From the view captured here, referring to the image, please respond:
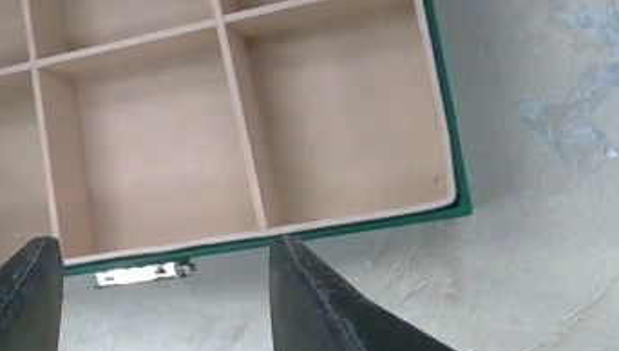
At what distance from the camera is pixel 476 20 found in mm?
311

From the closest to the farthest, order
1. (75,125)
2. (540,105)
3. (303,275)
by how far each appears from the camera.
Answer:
1. (303,275)
2. (540,105)
3. (75,125)

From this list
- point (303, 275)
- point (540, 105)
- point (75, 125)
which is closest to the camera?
point (303, 275)

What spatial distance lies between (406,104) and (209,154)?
81mm

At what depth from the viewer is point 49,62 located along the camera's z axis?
0.990 ft

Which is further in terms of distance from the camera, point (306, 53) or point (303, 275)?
point (306, 53)

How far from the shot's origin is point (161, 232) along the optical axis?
325 millimetres

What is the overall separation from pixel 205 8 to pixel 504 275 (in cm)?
15.7

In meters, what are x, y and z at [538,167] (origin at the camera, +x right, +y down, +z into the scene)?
(0.082, -0.003, 0.305)

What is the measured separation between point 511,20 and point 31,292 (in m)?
0.241

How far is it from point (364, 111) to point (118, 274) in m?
0.113

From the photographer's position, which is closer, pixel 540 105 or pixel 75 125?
pixel 540 105

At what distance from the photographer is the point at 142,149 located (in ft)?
1.076

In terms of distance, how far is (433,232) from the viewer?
31.1 cm

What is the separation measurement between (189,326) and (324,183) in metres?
0.083

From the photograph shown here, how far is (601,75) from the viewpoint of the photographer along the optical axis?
0.303 meters

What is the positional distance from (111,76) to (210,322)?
113 mm

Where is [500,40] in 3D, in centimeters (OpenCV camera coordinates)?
(6.9, -5.0, 30.9)

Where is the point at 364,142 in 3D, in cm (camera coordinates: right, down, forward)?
(2.0, -1.3, 31.2)

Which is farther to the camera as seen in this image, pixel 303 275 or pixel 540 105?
pixel 540 105

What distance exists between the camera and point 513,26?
0.309m

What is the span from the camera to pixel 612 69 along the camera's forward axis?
0.302m

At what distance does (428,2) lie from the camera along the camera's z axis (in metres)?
0.259
